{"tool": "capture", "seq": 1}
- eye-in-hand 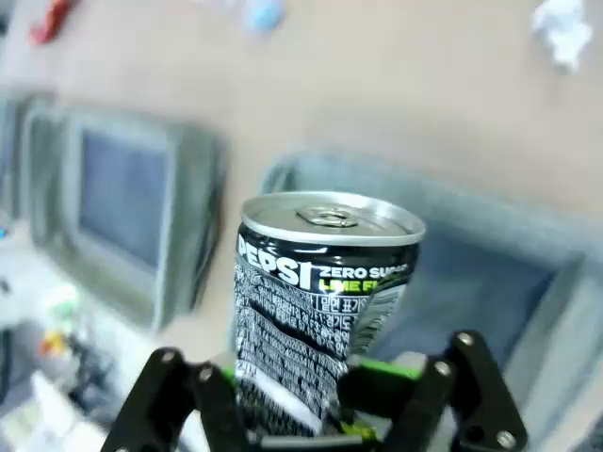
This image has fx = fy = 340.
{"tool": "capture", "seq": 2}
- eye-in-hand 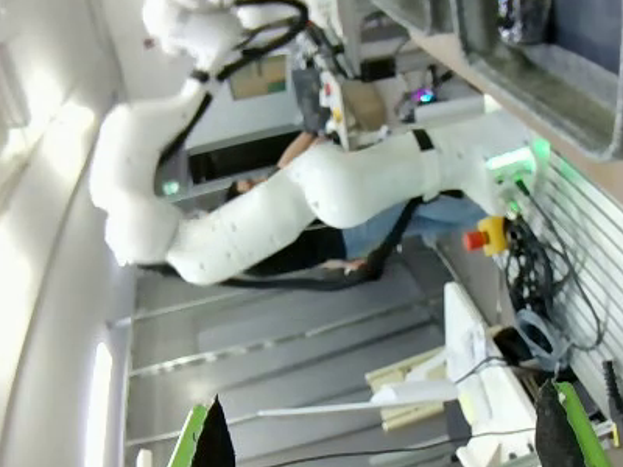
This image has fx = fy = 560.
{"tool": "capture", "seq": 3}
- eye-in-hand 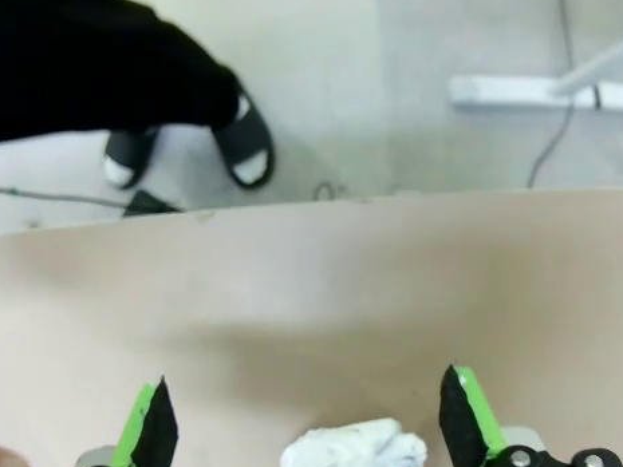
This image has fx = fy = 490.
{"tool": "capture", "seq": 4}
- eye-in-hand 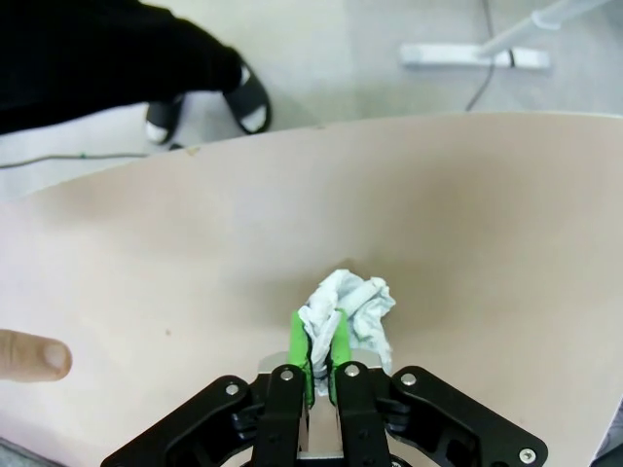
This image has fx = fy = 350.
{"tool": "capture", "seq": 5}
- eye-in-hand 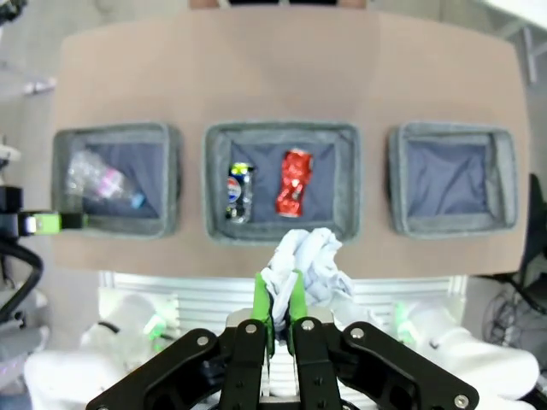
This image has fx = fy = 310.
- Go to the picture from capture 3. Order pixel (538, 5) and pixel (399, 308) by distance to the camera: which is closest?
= pixel (399, 308)
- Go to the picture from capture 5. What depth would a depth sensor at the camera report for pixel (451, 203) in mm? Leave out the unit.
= 606
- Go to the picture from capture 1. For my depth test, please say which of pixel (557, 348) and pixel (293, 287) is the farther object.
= pixel (557, 348)
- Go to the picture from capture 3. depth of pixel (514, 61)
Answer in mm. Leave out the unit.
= 964
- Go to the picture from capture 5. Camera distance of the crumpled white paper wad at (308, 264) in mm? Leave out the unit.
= 140
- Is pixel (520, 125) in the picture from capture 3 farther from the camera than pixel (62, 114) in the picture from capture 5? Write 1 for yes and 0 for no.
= 1
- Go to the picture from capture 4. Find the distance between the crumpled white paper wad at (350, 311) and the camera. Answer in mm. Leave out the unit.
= 142
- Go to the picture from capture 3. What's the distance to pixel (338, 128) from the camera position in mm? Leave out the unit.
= 1025
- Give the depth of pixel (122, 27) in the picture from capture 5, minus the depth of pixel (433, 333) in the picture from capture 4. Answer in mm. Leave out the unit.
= 433
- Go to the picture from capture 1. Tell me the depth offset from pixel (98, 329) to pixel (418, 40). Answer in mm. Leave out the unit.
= -487
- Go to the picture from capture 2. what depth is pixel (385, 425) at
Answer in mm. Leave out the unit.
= 3407
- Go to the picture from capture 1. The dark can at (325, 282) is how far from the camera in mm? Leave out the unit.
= 95
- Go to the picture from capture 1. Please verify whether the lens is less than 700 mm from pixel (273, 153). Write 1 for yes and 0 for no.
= 1
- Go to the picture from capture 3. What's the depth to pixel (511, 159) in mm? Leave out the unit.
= 981
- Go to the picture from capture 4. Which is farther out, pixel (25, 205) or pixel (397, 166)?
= pixel (25, 205)
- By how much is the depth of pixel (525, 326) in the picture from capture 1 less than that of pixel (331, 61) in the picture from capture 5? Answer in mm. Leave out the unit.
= 344
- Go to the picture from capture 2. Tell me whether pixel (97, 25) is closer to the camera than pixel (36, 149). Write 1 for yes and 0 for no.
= 0
